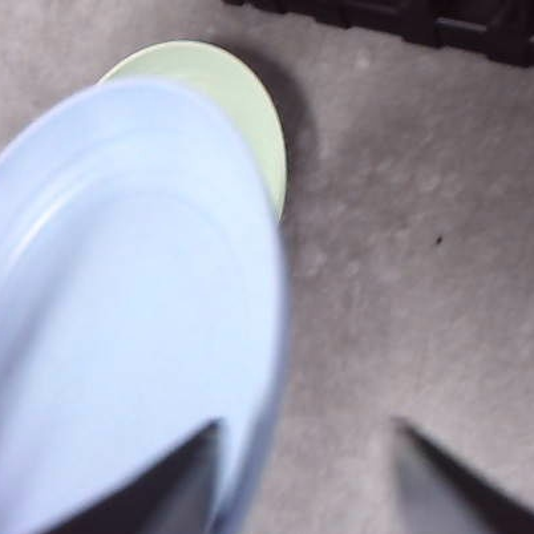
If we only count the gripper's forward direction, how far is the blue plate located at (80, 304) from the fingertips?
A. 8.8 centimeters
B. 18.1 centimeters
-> A
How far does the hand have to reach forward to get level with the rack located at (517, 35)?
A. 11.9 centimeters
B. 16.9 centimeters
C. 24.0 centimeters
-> C
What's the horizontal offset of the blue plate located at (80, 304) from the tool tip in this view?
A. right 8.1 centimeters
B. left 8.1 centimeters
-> B
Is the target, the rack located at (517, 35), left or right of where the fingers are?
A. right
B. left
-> A
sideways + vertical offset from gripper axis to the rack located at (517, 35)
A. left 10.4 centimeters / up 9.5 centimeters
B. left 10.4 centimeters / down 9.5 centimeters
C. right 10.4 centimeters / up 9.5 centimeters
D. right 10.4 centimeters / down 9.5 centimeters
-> C
